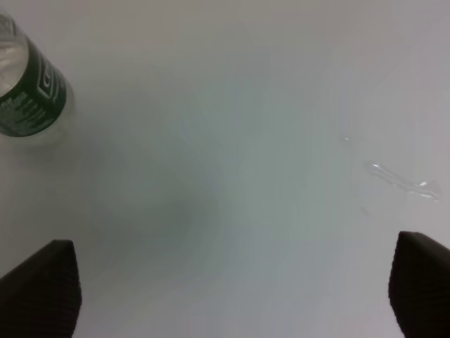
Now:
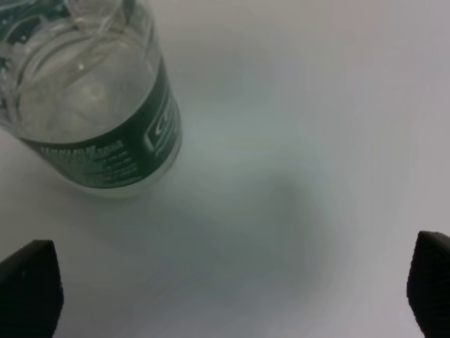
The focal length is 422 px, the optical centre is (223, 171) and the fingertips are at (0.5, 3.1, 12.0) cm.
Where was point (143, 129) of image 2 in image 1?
[35, 83]
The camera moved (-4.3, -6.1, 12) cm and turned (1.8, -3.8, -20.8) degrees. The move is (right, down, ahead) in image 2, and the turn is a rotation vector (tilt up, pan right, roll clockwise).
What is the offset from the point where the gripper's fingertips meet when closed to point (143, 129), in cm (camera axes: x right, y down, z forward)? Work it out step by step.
In image 1: (35, 83)
Lens distortion: small
Without the rotation = (35, 83) rotated by (-1.8, 3.8, 20.8) degrees = (108, 44)
Shift in y = 44 - 129 = -85 px
Pixels from centre = 44 - 171 = -127 px
Depth = (focal length · move down - pixels from centre · move ahead) / shift = (422 · (-6.1) - (-127) · 12) / (-85) = (-2574.2 - (-1524)) / (-85) = -1050.2 / (-85) = 12.4 cm
Right of the camera = (x - centre x) · depth / focal length = (143 - 223) · 12.4 / 422 = -2.4 cm
Down from the camera = (y - centre y) · depth / focal length = (129 - 171) · 12.4 / 422 = -1.2 cm
Offset = (right, down, depth) - fingertips = (-2.4, -1.2, 12.4) - (0.5, 3.1, 12.0) = (-2.9, -4.3, 0.4) cm
Would closing now pinch that exact spot? no
